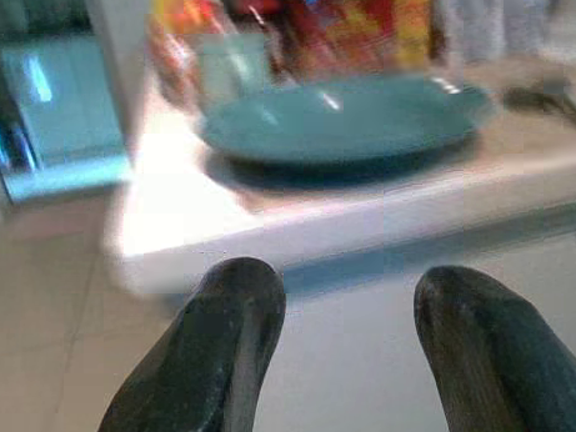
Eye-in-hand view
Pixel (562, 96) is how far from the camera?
0.466 m

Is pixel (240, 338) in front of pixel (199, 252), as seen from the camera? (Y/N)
Y

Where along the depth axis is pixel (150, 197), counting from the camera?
0.380 m

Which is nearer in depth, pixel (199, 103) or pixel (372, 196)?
pixel (372, 196)

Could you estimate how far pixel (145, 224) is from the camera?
0.339 m

